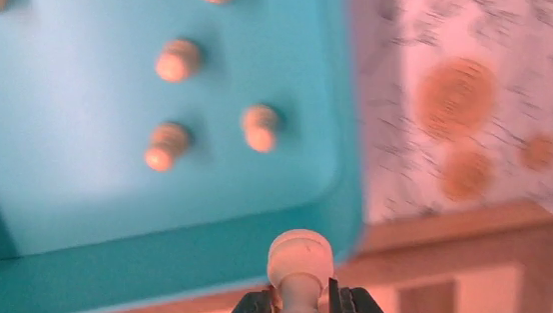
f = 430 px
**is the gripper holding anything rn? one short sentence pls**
Yes, it seems to be holding a pale piece with a rounded end, like a chess pawn or a peg.

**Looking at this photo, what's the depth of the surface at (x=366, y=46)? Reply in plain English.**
The camera depth at the surface at (x=366, y=46) is 186 mm.

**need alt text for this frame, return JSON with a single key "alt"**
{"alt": "Blurry wrist-camera view of a blue tray with small pale pieces in it, beside a light patterned surface with orange-brown circles."}

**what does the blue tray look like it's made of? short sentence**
It looks like smooth plastic.

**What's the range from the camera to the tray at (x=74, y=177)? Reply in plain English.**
As far as I can tell, the tray at (x=74, y=177) is 198 mm from the camera.

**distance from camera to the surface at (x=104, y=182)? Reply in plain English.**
Measured from the camera, the surface at (x=104, y=182) is 200 mm away.

